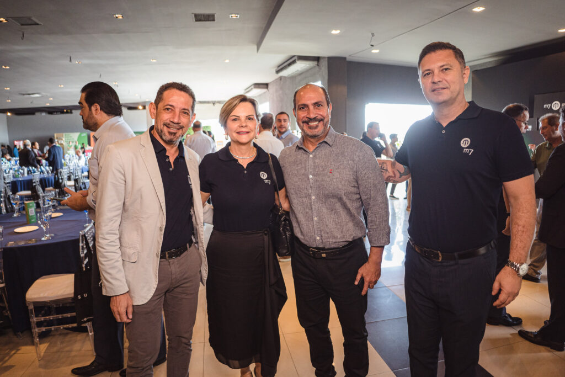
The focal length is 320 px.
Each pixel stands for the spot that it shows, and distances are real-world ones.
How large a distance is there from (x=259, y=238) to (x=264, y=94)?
49.6 feet

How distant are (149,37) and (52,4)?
238 centimetres

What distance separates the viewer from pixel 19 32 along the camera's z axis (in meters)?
6.90

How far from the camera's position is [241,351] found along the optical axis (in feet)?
6.77

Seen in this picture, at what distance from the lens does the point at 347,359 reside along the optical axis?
204 cm

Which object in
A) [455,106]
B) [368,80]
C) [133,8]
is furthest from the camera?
[368,80]

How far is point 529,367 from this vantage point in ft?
7.68

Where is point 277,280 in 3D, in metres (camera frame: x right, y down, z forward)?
(-0.03, 0.58, 2.06)

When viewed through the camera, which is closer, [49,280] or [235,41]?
[49,280]

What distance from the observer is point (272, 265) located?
2027 mm

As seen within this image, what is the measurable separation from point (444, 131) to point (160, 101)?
4.92 ft

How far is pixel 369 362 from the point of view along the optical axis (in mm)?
2457

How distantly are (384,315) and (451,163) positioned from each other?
81.0 inches

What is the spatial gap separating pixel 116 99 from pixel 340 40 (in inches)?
262

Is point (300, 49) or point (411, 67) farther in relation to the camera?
point (411, 67)

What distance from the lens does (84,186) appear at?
360 inches

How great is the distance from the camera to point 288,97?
41.4ft

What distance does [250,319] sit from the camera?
2.05m

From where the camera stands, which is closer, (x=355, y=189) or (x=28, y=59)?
(x=355, y=189)

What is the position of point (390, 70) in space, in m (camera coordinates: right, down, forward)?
(3.53, -3.85, 10.61)

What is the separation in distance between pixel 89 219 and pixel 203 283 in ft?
6.94

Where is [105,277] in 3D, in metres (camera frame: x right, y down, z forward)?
(-0.88, 0.44, 1.61)

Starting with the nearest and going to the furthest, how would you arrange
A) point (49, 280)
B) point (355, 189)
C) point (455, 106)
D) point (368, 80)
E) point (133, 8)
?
point (455, 106) → point (355, 189) → point (49, 280) → point (133, 8) → point (368, 80)
